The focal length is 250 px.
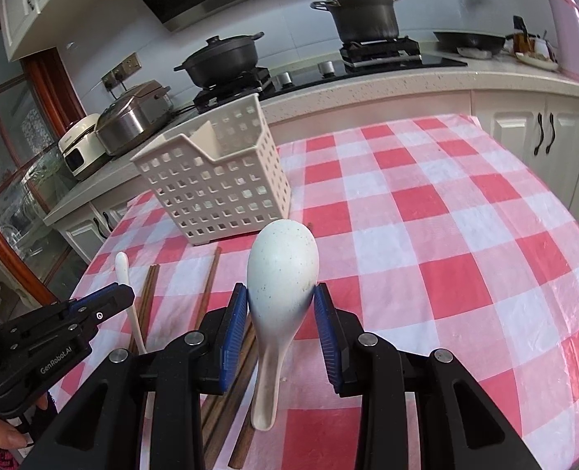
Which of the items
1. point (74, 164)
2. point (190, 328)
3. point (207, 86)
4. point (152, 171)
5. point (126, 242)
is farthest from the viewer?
point (74, 164)

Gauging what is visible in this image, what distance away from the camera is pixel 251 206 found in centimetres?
28.4

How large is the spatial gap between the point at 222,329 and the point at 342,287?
0.151 m

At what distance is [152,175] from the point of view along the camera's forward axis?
256 mm

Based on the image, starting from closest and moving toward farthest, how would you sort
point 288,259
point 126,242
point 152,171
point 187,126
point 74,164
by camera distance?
point 288,259, point 152,171, point 187,126, point 126,242, point 74,164

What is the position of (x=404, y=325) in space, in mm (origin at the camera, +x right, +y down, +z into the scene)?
(89, 69, 172)

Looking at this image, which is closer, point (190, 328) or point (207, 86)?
point (190, 328)

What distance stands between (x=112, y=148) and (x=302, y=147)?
0.736 metres

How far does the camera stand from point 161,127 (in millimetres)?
827

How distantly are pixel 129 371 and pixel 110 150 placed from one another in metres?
0.983

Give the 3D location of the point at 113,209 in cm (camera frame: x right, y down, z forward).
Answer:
(-57.5, -8.2, 68.3)

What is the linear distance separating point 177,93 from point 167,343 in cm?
112.0

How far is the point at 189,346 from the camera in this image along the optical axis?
7.3cm

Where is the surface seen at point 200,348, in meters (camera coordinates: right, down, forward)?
(-0.029, 0.038, 0.074)

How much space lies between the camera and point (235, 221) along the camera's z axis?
30.2 cm

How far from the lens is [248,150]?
0.231 metres

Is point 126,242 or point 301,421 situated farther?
point 126,242

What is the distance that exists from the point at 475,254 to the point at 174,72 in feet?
4.008

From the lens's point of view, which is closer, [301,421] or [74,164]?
[301,421]

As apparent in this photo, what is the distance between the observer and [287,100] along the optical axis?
0.436 meters

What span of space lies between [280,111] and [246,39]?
35.4 cm

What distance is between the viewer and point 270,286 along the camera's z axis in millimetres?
111

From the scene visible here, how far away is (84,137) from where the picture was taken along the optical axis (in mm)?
741
